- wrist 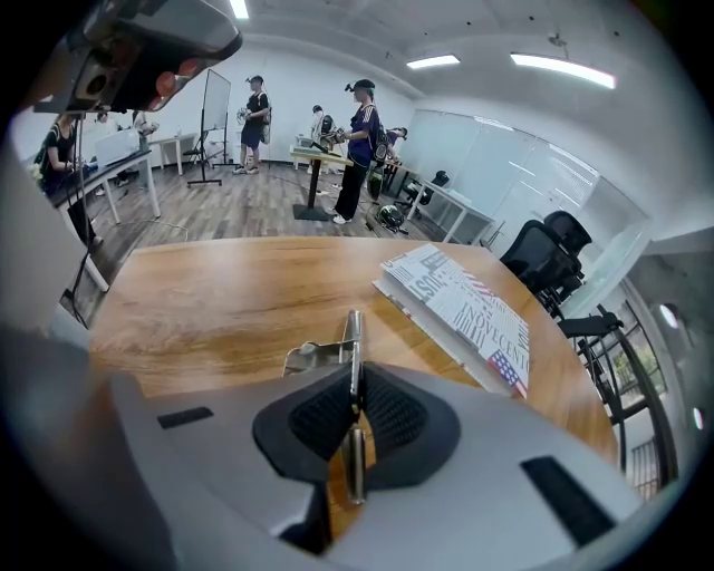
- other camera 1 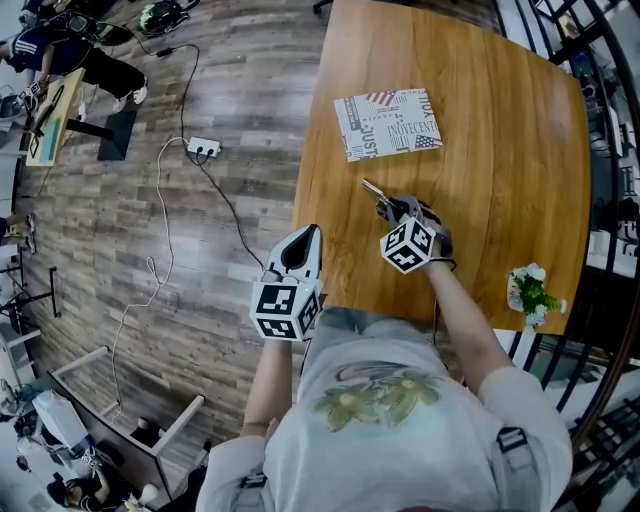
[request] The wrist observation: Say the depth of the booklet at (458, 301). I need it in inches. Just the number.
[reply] 8
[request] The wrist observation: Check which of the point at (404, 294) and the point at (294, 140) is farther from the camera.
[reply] point at (294, 140)
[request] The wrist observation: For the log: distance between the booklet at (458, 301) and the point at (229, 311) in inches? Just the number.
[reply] 11
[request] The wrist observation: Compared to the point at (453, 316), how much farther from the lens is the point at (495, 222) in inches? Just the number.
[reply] 81
